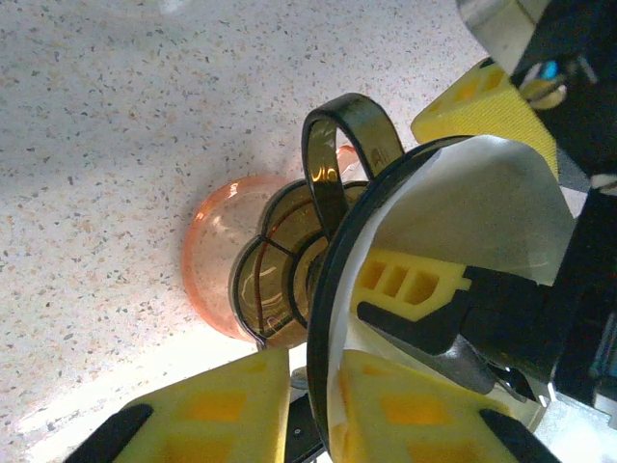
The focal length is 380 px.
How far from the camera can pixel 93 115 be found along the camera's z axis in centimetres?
19.7

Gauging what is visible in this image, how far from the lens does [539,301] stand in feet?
0.27

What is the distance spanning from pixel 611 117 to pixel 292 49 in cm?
23.3

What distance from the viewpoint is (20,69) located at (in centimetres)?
18.1

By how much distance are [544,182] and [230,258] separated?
17.7 cm

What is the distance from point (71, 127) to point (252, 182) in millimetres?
102

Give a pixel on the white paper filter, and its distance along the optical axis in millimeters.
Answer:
[472, 206], 123 millimeters

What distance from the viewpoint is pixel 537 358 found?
0.08 metres

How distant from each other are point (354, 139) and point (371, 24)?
0.23m

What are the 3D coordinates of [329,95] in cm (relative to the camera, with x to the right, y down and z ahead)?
(1.5, -9.8, 26.9)

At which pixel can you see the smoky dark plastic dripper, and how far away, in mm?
(383, 141), 99 mm

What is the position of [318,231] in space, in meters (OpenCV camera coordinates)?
(0.004, 0.000, 0.161)

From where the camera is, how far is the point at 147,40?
0.21 meters

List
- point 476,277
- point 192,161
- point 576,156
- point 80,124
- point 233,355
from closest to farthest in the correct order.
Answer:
point 576,156
point 476,277
point 80,124
point 192,161
point 233,355

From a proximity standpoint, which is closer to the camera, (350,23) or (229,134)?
(229,134)

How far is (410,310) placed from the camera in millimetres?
105

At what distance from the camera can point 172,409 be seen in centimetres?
6.2

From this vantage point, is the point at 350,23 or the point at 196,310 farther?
the point at 350,23

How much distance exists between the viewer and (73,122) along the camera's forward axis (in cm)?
19.3
